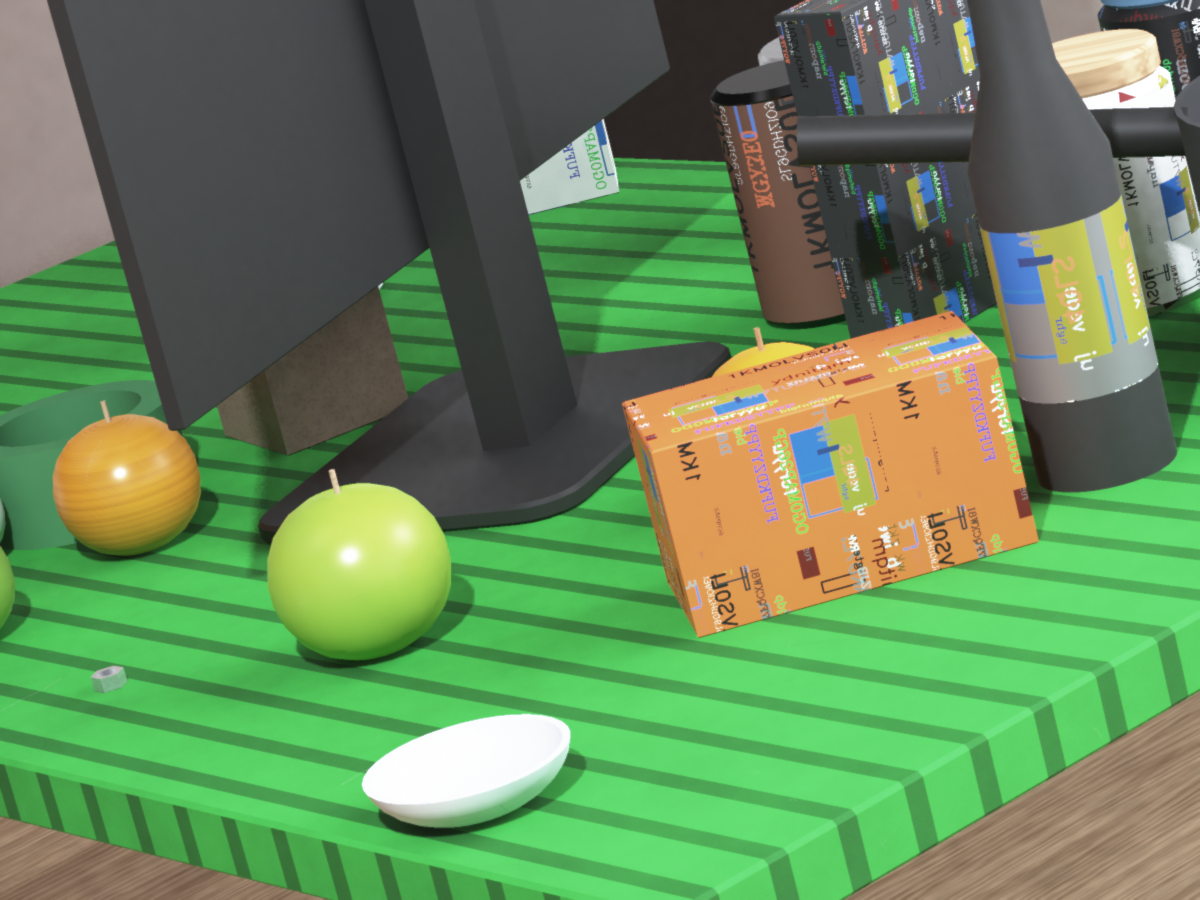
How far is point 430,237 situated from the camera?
214.0 cm

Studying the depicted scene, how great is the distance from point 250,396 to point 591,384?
180 mm

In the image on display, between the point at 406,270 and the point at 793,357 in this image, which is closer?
the point at 793,357

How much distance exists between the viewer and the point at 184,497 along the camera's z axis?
7.097 ft

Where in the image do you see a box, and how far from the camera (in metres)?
(830, 472), 1.863 metres

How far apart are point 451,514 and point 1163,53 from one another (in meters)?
0.425

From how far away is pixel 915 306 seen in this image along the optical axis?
2186mm

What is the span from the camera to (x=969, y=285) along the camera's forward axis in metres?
2.215

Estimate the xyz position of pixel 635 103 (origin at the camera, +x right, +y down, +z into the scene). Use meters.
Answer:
(0.031, -0.301, 4.017)

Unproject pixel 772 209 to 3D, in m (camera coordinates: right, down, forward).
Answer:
(0.084, -0.117, 2.251)

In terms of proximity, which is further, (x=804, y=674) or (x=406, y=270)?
(x=406, y=270)

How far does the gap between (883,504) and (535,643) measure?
16.0 centimetres

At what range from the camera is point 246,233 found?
2.002 meters

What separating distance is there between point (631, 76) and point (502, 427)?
0.265 meters

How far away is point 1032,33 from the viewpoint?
74.38 inches

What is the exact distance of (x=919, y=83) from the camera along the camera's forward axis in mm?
2185

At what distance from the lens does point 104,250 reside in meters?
2.821

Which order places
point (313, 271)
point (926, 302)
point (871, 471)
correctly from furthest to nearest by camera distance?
point (926, 302) → point (313, 271) → point (871, 471)

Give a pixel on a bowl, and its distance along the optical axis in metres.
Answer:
[469, 770], 1.776 metres
